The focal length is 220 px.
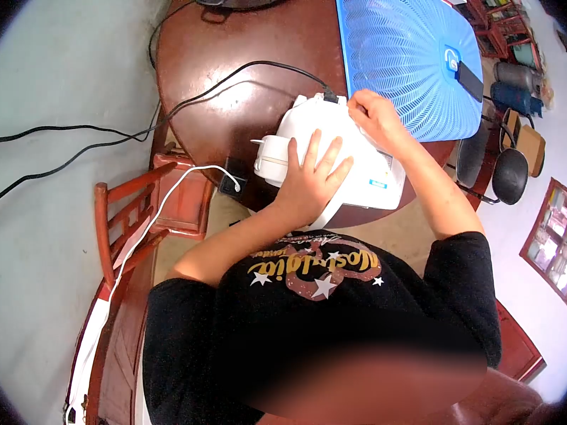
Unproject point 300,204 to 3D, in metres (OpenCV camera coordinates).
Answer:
(0.026, -0.012, 0.336)

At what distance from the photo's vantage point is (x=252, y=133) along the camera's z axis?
0.541 meters

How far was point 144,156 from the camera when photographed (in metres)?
0.743

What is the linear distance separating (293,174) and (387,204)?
8.25 inches

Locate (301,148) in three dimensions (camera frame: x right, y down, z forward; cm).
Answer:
(2.9, -10.6, 35.0)

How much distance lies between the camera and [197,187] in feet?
2.882

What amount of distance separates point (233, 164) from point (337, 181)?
0.331m

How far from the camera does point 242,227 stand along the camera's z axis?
32.9 centimetres

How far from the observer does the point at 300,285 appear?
242mm

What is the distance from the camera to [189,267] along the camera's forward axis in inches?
11.43

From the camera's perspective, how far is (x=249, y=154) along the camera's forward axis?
0.570 meters

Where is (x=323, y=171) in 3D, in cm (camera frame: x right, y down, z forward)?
(6.3, -6.4, 33.5)

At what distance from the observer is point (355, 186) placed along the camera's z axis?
359 millimetres

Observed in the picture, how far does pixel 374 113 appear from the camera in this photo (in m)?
0.284
